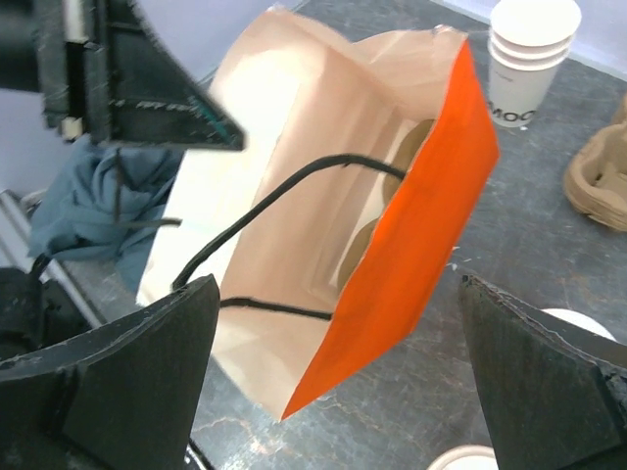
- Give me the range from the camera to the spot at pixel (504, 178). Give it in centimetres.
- It's about 51.7 cm away.
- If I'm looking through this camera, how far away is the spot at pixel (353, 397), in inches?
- About 17.2 in.
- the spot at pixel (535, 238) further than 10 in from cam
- Yes
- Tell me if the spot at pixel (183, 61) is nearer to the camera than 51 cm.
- No
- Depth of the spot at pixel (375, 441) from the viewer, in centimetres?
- I'd estimate 41.2 cm.
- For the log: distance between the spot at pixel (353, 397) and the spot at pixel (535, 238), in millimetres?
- About 273 mm apart.
